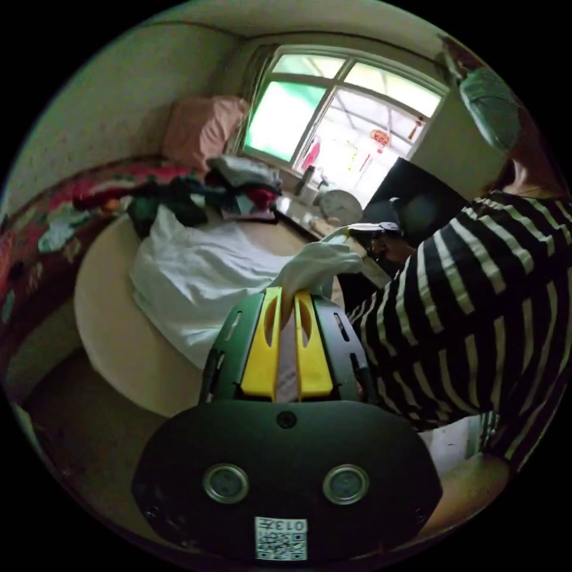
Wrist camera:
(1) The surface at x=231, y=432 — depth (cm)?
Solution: 4.0
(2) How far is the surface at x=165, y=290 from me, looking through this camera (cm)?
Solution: 38.1
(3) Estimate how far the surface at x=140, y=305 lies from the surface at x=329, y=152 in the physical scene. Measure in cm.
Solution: 412.5
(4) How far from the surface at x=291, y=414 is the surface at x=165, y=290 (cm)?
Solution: 47.1
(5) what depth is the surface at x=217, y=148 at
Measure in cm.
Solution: 122.3
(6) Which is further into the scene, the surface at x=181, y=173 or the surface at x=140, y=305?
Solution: surface at x=181, y=173
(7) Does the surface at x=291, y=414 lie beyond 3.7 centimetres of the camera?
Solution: yes
